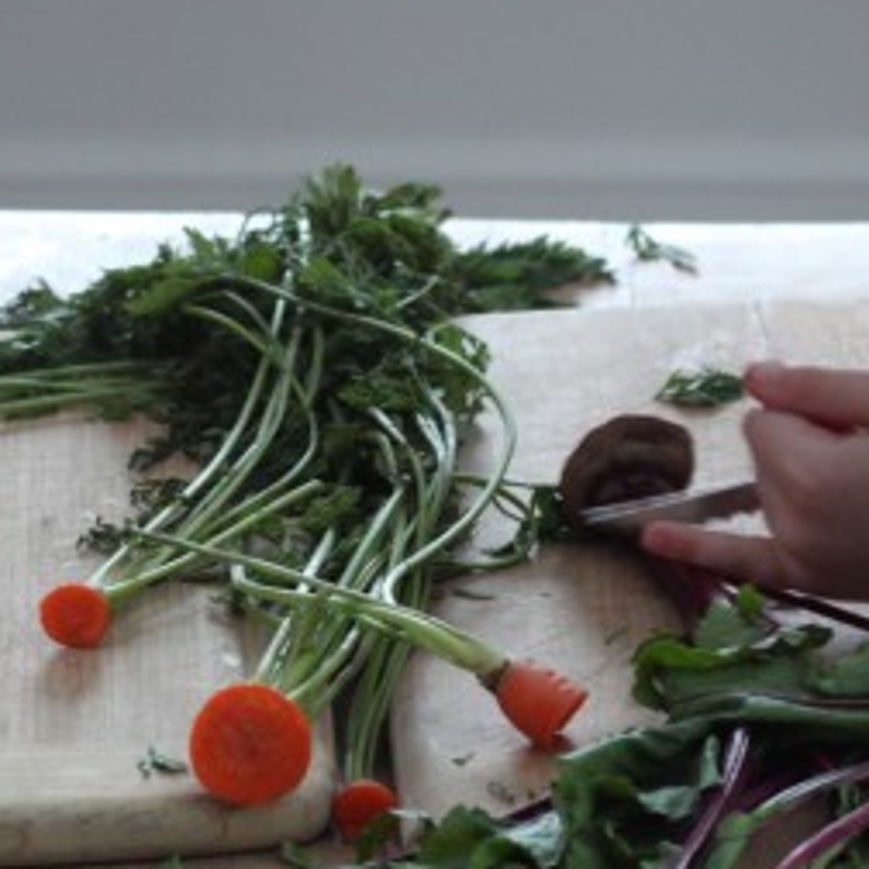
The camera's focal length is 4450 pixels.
1. Planning a pinch grasp on the carrot top greens seen at (294, 429): how wide is it in m?
0.18 metres
